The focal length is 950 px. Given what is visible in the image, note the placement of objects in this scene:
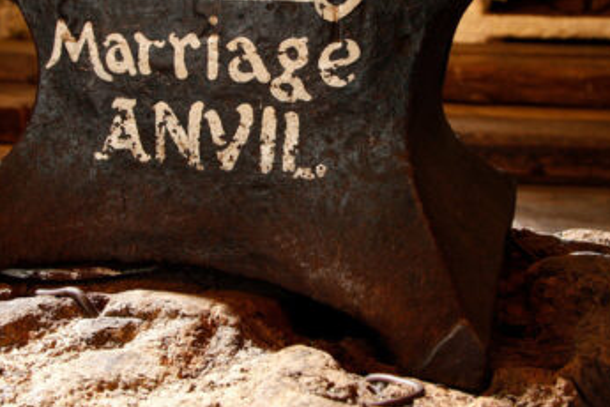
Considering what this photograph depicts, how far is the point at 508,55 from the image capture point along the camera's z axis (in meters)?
3.55

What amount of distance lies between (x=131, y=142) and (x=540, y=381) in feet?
1.63

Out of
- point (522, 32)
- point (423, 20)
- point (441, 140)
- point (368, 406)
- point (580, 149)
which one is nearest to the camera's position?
point (368, 406)

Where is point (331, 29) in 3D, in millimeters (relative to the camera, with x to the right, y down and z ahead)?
(27, -180, 967)

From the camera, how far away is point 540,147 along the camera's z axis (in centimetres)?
289

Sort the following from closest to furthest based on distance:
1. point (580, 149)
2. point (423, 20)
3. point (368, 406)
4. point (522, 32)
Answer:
point (368, 406)
point (423, 20)
point (580, 149)
point (522, 32)

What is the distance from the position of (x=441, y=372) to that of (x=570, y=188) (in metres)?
2.03

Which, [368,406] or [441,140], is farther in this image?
[441,140]

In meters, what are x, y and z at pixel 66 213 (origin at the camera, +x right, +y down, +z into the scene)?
(-0.27, 0.01, 1.08)

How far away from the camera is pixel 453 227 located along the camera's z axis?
1021 mm

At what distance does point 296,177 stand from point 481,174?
31 cm

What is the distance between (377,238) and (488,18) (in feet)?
10.9

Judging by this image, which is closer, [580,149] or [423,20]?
[423,20]

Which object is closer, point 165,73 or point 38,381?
point 38,381

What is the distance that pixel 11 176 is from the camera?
1.09m

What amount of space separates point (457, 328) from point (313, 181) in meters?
0.22

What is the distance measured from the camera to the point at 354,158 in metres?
0.99

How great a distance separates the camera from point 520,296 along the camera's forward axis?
1.12 metres

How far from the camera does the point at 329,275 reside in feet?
3.28

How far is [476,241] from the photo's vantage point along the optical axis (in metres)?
1.05

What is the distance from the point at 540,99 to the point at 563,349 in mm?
2556

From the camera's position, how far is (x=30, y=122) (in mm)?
1107

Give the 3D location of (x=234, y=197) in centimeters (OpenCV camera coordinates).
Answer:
(-8, -1, 104)
